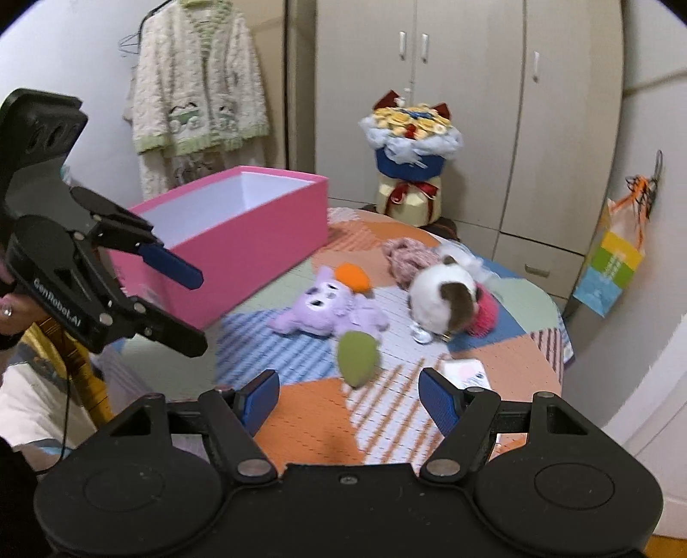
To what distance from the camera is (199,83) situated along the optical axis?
33.40 inches

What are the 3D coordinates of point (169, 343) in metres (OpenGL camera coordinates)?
(-0.097, -0.022, -0.155)

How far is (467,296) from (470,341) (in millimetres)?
112

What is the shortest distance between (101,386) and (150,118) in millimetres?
1028

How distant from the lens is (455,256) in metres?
0.39

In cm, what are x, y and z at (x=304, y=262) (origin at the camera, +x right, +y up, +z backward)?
(-6.3, 5.8, -46.6)

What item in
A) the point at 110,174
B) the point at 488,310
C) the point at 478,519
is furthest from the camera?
the point at 110,174

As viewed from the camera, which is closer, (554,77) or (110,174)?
(554,77)

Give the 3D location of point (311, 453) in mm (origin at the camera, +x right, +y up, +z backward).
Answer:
(-28, -118, -230)

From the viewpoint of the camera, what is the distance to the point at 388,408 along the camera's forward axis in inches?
10.57

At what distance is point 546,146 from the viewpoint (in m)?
0.77

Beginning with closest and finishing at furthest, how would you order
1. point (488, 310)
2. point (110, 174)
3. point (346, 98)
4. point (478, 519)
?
point (478, 519), point (488, 310), point (346, 98), point (110, 174)

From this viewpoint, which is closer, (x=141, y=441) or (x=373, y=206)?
(x=141, y=441)

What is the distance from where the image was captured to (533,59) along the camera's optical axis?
0.63 metres

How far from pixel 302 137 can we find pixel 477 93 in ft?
2.49

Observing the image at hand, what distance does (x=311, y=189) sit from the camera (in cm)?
42.0

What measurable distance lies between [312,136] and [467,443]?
145.2 centimetres

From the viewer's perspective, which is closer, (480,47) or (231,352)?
(231,352)

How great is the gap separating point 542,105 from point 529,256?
52.1cm

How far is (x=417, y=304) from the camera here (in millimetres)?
317

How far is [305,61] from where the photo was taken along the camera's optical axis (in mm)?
1047

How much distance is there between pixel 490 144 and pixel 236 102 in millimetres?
945

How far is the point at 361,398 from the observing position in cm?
27.8
